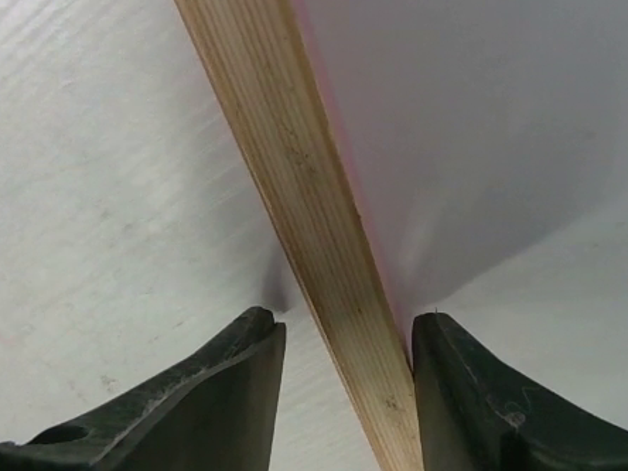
How far away does the spot at pixel (514, 317) sit from the point where this was shot? Roughly is fine. Answer in a sentence.
Answer: In this image, the depth of the spot at pixel (514, 317) is roughly 6 in.
How far away does the spot at pixel (453, 355) sit from the point where this was shot? Roughly is fine. Answer in a sentence.
Answer: In this image, the depth of the spot at pixel (453, 355) is roughly 4 in.
How far away does the spot at pixel (102, 64) sit from the point where this was shot? Roughly is fine. Answer in a sentence.
Answer: In this image, the depth of the spot at pixel (102, 64) is roughly 5 in.
How far away does the spot at pixel (340, 263) sit from the point where this was shot? Roughly is fine. Answer in a sentence.
Answer: In this image, the depth of the spot at pixel (340, 263) is roughly 5 in.
How far away does the spot at pixel (488, 122) sit from the point where this was shot? Roughly is fine. Answer in a sentence.
Answer: In this image, the depth of the spot at pixel (488, 122) is roughly 5 in.
How far away does the spot at pixel (313, 290) sit from the point where this was shot? Roughly is fine. Answer in a sentence.
Answer: In this image, the depth of the spot at pixel (313, 290) is roughly 5 in.
Tell me the distance between the camera and the spot at pixel (381, 61). Roughly is fine. Answer in a sentence.
Answer: The picture puts the spot at pixel (381, 61) at a depth of 5 in.
